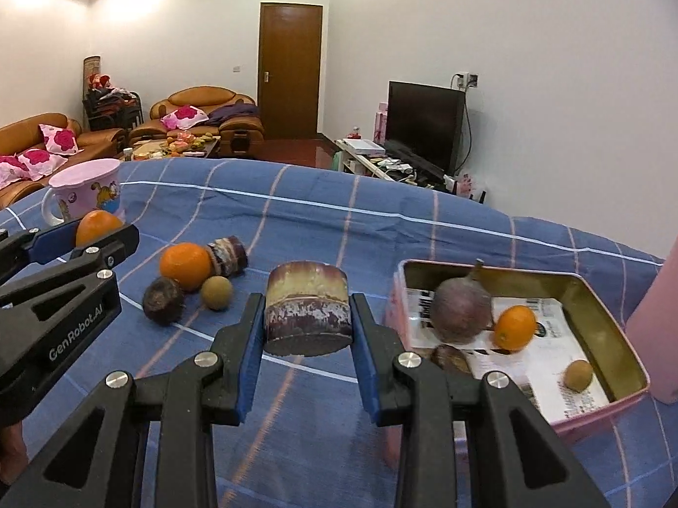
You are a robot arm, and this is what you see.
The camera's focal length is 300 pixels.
in this photo, which way does the dark round fruit at 163,301 have to slide to end up at the large purple fruit at 461,312: right or left?
Right
To reach the large purple fruit at 461,312, which way would the small tan fruit at 218,292 need to slide across the image, right or left?
Right
Do you think the small tan fruit at 218,292 is narrow enough for the gripper fingers if they open to 5 centimetres?
Yes
